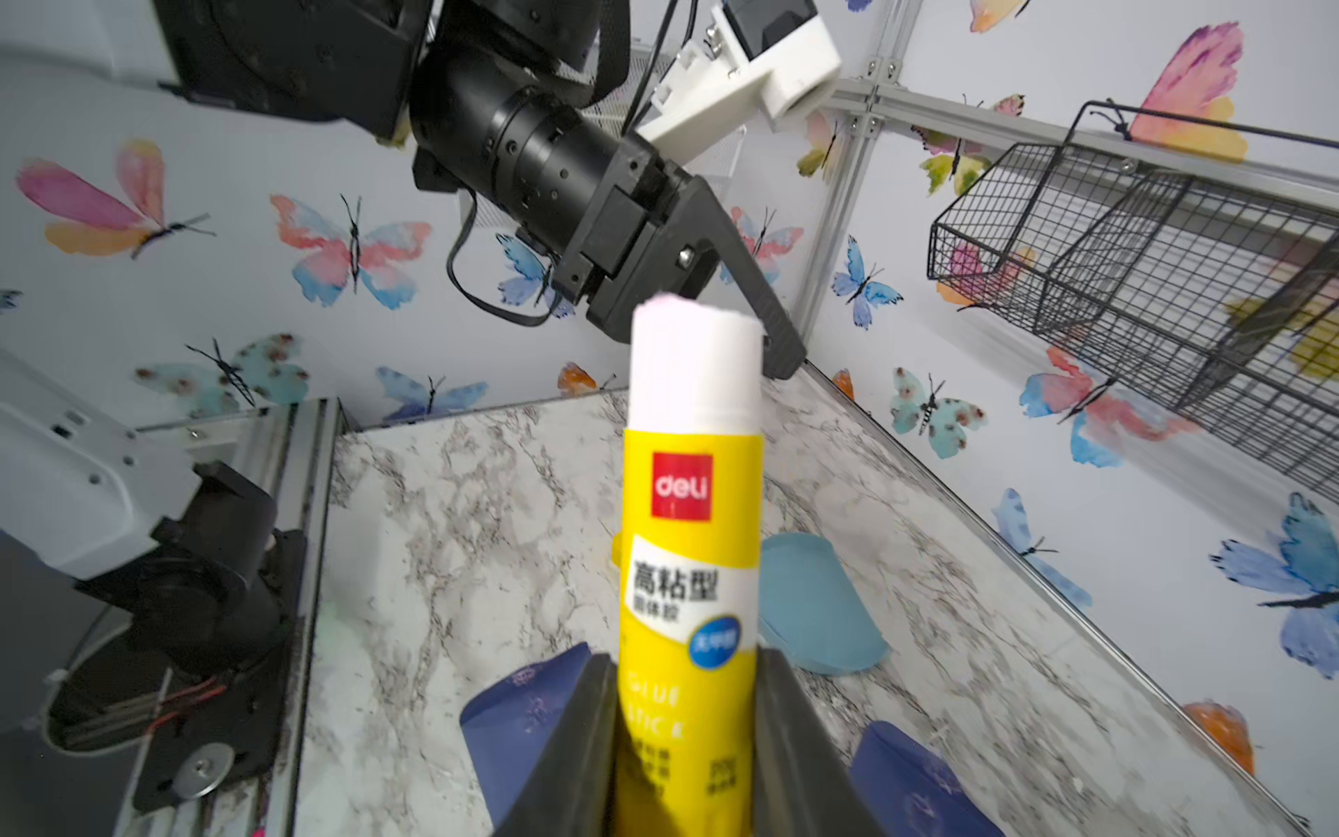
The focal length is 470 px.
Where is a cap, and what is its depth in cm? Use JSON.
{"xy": [694, 390], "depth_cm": 6.7}
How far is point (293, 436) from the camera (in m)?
0.551
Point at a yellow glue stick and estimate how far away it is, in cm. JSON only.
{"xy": [690, 536], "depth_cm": 6.5}
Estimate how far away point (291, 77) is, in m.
0.159
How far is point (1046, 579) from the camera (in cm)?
56.5
